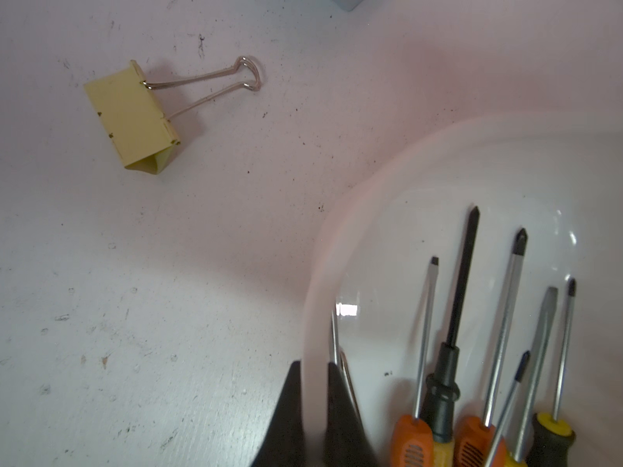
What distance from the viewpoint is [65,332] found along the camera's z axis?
15.6 cm

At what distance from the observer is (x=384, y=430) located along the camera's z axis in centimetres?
14.9

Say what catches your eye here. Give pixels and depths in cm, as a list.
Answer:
- yellow binder clip (134, 121): 14.5 cm

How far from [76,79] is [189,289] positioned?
5.82 inches

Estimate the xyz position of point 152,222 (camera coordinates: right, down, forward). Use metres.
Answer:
(-0.100, -0.006, 0.164)

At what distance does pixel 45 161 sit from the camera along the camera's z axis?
16.2cm

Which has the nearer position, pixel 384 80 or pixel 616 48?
pixel 384 80

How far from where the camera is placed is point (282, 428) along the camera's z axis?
0.07 metres

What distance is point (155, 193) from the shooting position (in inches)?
6.53

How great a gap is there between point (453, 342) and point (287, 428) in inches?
4.41

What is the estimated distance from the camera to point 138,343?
0.16 m

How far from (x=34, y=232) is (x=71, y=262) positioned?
0.03 m

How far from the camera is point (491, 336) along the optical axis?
146mm

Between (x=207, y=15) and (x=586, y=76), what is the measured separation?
0.945 feet

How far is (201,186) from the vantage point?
0.17m

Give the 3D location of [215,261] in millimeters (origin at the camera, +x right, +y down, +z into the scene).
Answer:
(-61, 17, 166)

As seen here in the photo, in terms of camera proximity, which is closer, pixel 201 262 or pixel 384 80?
pixel 201 262
